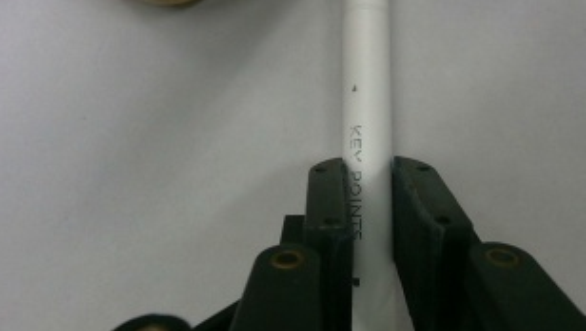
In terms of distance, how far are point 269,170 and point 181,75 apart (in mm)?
39

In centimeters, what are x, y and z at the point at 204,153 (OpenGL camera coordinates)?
(-2.5, 0.4, -12.0)

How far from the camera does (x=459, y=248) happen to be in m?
0.063

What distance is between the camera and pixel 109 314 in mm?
117

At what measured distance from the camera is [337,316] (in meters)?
0.067

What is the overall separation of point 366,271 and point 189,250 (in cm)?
5.3

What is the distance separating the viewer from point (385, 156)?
0.306 feet

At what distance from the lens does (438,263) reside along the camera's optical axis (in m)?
0.063

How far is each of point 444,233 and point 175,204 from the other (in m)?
0.080

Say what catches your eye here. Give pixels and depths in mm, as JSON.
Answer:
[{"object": "white pen", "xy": [364, 61], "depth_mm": 97}]

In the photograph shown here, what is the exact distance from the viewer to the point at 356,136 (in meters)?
0.095

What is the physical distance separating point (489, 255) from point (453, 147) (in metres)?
0.056

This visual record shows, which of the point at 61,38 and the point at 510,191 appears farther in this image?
the point at 61,38

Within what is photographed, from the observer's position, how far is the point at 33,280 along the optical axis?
12.2 centimetres

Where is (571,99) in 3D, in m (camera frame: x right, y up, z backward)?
(0.078, 0.018, -0.107)

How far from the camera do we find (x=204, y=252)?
0.116 metres
